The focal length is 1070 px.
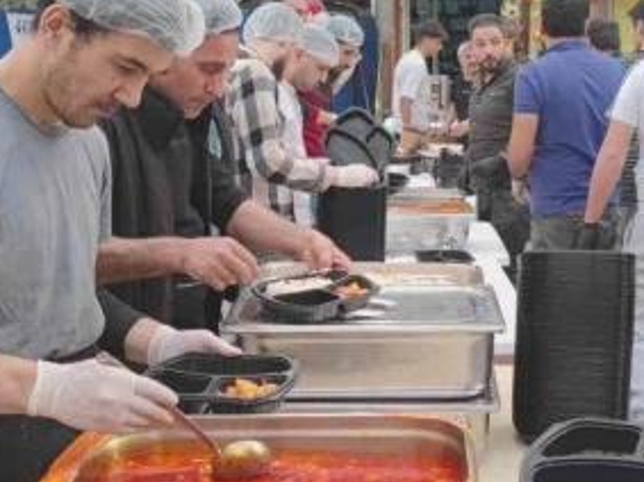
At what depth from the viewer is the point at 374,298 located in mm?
2373

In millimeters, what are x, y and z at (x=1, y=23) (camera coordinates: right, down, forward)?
(-3113, -2110, 10538)

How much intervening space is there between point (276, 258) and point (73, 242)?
4.84 feet

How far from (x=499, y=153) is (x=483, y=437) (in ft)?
11.2

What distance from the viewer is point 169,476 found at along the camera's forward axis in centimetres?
153

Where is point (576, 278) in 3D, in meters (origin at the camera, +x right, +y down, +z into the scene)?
(0.51, 0.07, 2.12)

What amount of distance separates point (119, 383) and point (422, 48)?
758cm

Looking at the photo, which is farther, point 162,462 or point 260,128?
point 260,128

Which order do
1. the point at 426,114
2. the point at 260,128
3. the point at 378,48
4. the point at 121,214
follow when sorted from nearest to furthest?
1. the point at 121,214
2. the point at 260,128
3. the point at 426,114
4. the point at 378,48

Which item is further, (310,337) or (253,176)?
(253,176)

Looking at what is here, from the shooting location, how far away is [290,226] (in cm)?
284

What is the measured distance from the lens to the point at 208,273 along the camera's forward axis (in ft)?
7.43

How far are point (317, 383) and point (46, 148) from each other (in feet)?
2.32

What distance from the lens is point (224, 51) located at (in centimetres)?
246

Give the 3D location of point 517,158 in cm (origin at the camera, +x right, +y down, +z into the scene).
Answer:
(85, -36, 463)

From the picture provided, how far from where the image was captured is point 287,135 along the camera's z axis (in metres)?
3.98

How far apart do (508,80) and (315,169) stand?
2.22 metres

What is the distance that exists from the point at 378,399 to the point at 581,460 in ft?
2.63

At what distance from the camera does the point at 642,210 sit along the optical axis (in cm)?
388

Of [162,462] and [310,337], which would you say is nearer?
[162,462]

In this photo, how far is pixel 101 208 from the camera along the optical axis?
79.9 inches

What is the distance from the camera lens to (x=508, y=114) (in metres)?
5.39

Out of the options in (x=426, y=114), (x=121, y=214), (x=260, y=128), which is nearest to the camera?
(x=121, y=214)
